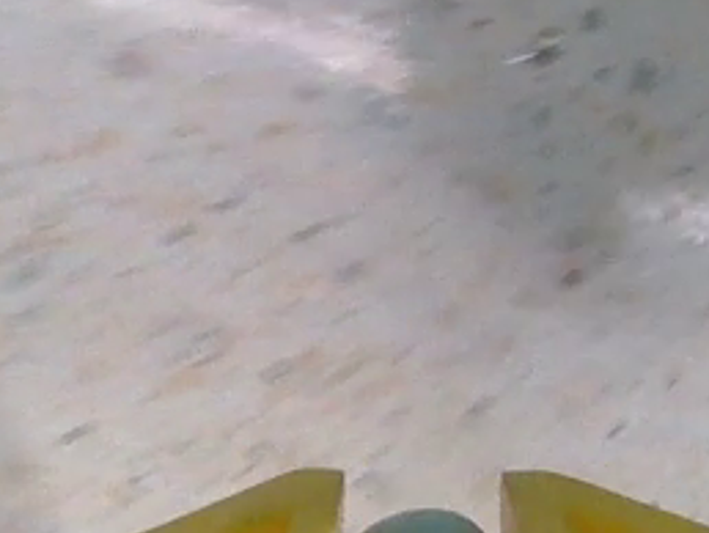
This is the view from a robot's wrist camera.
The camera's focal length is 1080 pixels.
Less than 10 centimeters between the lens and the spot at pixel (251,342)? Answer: No.
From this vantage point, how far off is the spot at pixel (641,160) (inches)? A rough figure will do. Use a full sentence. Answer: The estimated depth of the spot at pixel (641,160) from the camera is 4 inches.
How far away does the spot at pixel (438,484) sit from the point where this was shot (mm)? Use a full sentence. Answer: The spot at pixel (438,484) is at a depth of 142 millimeters.
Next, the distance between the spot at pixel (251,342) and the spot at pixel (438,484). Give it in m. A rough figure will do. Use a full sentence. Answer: In the real scene, the spot at pixel (251,342) and the spot at pixel (438,484) are separated by 0.03 meters, point to point.
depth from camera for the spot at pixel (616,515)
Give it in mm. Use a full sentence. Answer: The spot at pixel (616,515) appears at a camera distance of 82 millimeters.
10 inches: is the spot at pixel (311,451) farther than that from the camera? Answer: No.
